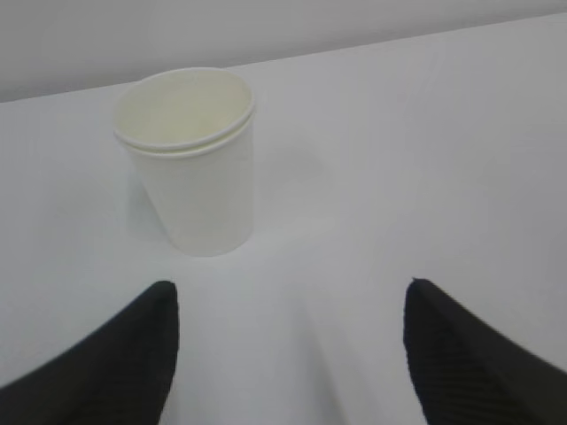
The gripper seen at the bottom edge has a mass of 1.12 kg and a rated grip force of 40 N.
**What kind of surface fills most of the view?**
A plain, pale flat tabletop

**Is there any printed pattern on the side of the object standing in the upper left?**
No, its side looks plain, with no printed pattern visible.

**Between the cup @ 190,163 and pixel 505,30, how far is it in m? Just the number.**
0.415

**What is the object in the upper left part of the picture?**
A white cup

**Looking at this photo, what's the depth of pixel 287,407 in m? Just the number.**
0.185

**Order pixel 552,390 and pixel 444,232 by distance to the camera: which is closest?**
pixel 552,390

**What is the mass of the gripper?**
1.12 kg

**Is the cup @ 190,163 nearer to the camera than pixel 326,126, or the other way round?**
cup @ 190,163

